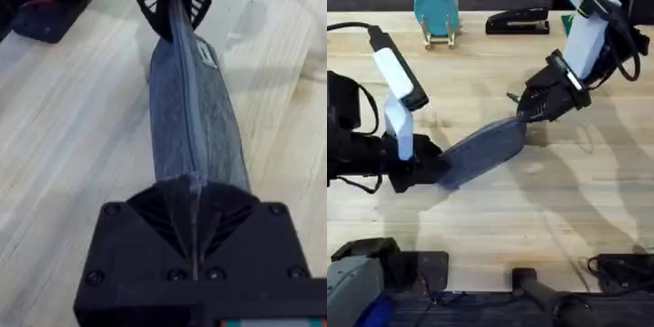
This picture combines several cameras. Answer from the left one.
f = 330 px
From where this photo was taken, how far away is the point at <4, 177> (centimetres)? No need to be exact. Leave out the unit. 34
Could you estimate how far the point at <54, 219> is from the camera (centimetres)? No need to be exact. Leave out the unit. 32
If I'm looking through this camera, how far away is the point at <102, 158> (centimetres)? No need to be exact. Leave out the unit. 34
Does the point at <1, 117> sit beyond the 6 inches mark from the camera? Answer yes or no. Yes.
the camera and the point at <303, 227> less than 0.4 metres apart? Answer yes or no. Yes.
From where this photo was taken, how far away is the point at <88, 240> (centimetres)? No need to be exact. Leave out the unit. 30
